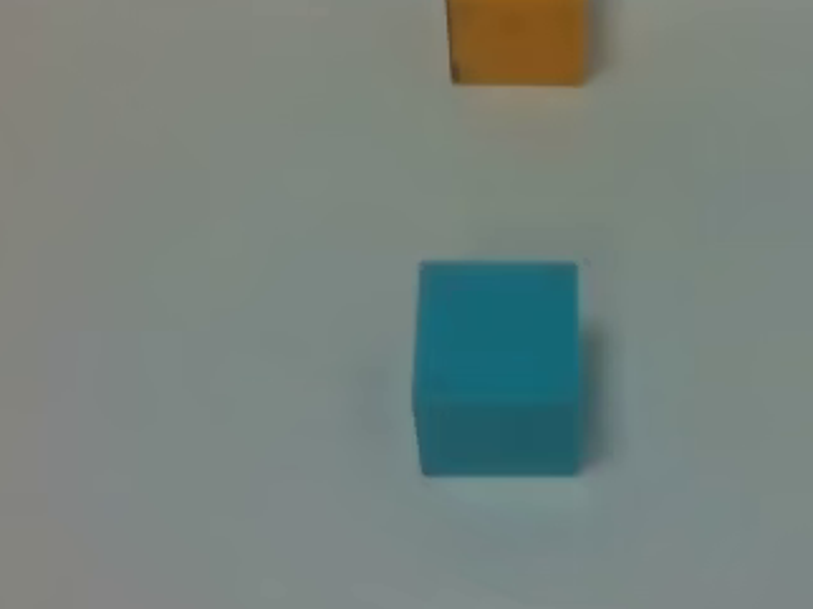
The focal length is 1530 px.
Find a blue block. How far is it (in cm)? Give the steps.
Pixel: (496, 322)
Edge pixels: (498, 264), (498, 473)
Size in the image = 473 − 264 = 209 px
Actual size ≈ 5.5 cm
Distance from the camera = focal length × actual size / size in the image = 1530 × 5.5 / 209 = 40.3 cm
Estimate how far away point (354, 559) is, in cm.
39.1
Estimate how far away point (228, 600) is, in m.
0.38
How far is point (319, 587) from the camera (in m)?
0.39
